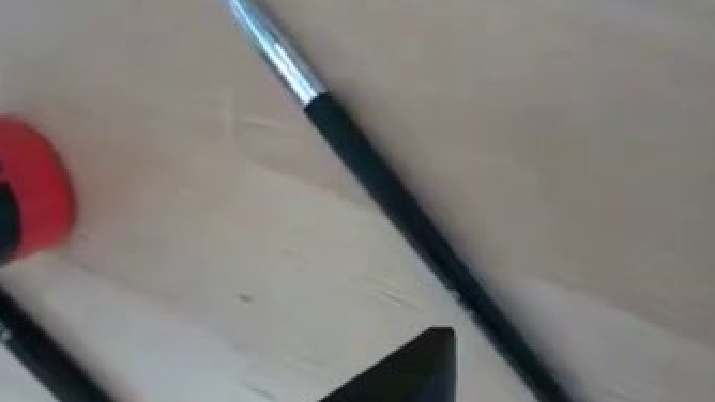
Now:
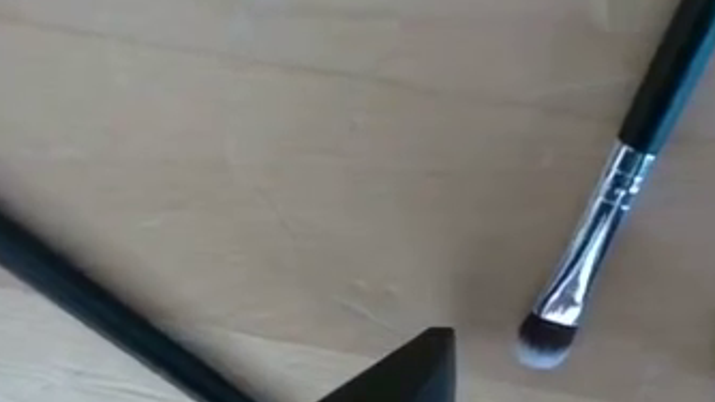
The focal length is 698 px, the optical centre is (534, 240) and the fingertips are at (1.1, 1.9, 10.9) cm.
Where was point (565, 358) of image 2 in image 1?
out of view
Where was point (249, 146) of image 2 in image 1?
[582, 110]
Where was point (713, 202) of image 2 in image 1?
out of view
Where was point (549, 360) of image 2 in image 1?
out of view
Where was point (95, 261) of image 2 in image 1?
[422, 186]
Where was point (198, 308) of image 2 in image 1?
[496, 244]
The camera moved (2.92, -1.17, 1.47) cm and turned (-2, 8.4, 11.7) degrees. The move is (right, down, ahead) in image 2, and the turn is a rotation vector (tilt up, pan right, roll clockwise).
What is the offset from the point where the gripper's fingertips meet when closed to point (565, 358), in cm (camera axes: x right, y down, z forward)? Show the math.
Match in image 1: out of view, so can't triangulate
Depth by eye: about 11.1 cm
Right of the camera = (x - centre x) * depth / focal length = (565 - 534) * 11.1 / 698 = 0.5 cm
Down from the camera = (y - centre y) * depth / focal length = (358 - 240) * 11.1 / 698 = 1.9 cm
From the fingertips = (right, down, depth) - fingertips = (0.5, 1.9, 11.1) - (1.1, 1.9, 10.9) = (-0.6, 0.0, 0.2) cm
Would closing now pinch that exact spot? yes
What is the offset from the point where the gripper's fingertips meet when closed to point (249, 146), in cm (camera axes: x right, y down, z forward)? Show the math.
Match in image 1: (582, 110)
Lens distortion: small
Corrected for the turn = (582, 110) rotated by (2, -8.4, -11.7) degrees = (450, 88)
Shift in x = 450 - 249 = 201 px
Pixels from centre = 450 - 534 = -84 px
Depth = (focal length * move right - pixels from centre * move ahead) / shift = (698 * 2.92 - (-84) * 1.47) / 201 = (2038.16 - (-123.48)) / 201 = 2161.64 / 201 = 10.8 cm
Right of the camera = (x - centre x) * depth / focal length = (249 - 534) * 10.8 / 698 = -4.4 cm
Down from the camera = (y - centre y) * depth / focal length = (146 - 240) * 10.8 / 698 = -1.5 cm
From the fingertips = (right, down, depth) - fingertips = (-4.4, -1.5, 10.8) - (1.1, 1.9, 10.9) = (-5.5, -3.4, -0.1) cm
Would closing now pinch that exact spot? no
